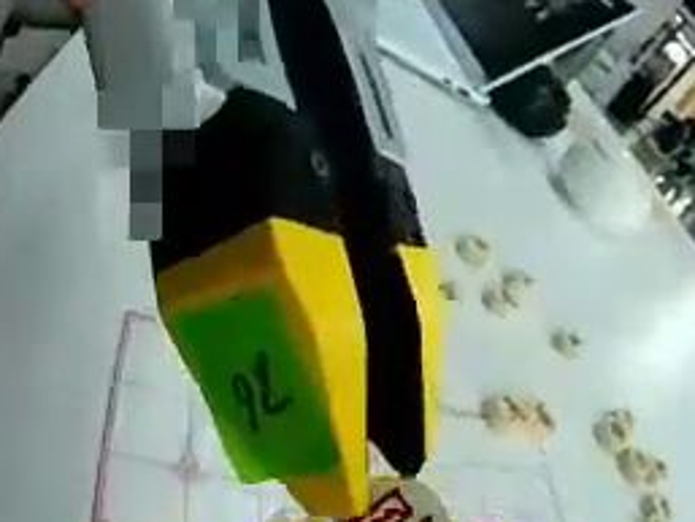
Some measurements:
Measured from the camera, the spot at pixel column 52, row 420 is 17.5 cm away.
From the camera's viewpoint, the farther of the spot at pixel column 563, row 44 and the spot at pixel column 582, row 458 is the spot at pixel column 563, row 44.
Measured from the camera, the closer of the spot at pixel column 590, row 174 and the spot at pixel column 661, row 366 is the spot at pixel column 661, row 366.
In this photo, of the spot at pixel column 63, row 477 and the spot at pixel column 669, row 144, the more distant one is the spot at pixel column 669, row 144.
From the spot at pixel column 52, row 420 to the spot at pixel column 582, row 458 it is 30.9 cm.
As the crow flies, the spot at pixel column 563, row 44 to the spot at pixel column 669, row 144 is 481.5 cm.
